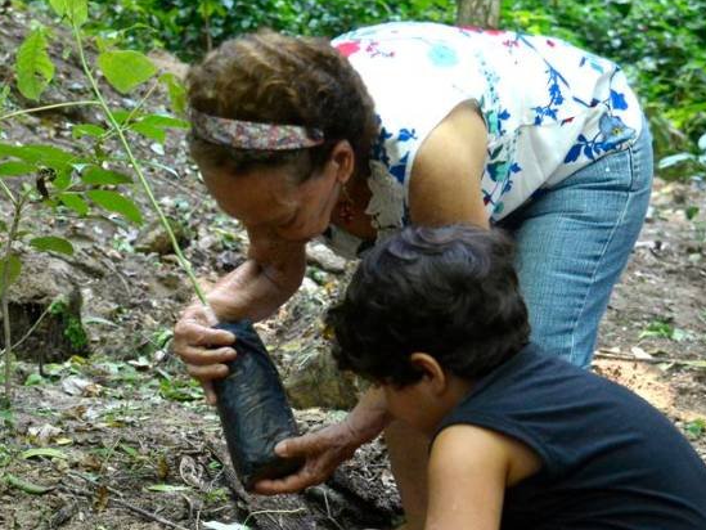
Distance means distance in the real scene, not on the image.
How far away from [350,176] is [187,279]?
237 centimetres

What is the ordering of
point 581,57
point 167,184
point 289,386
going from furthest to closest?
1. point 167,184
2. point 289,386
3. point 581,57

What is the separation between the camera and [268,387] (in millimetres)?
2361

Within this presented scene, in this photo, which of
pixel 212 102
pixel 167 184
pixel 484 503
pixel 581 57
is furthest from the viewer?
pixel 167 184

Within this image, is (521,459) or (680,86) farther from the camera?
(680,86)

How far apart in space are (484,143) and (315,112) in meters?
0.37

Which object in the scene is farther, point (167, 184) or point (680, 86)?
point (680, 86)

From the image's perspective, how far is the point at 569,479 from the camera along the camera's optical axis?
1.79 metres

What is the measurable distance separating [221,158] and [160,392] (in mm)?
1507

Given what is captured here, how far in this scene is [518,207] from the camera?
255 centimetres

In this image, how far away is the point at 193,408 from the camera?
11.0 ft

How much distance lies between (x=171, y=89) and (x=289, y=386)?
4.48ft

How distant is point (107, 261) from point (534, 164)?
2369mm

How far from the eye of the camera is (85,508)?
2.55 m

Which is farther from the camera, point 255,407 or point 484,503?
point 255,407

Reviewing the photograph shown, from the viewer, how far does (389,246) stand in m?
1.91

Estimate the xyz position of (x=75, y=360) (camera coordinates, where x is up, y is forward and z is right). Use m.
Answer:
(-0.31, 3.57, -0.91)

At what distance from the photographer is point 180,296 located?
4.41m

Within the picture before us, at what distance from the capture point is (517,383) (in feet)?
6.00

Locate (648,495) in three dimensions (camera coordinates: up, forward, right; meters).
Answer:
(-0.37, 1.81, 0.47)

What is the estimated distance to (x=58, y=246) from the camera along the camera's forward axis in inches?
114

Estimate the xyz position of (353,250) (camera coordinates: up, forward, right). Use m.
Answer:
(0.03, 2.55, 0.00)

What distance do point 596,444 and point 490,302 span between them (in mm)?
282
